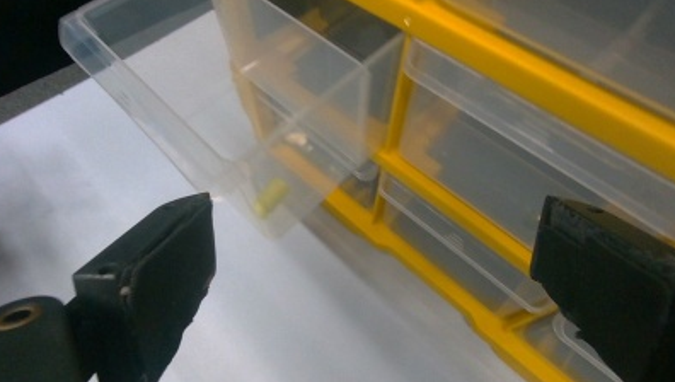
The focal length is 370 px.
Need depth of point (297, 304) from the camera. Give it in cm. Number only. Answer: 29
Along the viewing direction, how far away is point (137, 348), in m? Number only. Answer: 0.06
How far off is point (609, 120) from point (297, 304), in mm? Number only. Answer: 241
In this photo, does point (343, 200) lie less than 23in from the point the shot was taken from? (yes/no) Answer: Yes
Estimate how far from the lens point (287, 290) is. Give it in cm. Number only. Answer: 30
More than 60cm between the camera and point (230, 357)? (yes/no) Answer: No
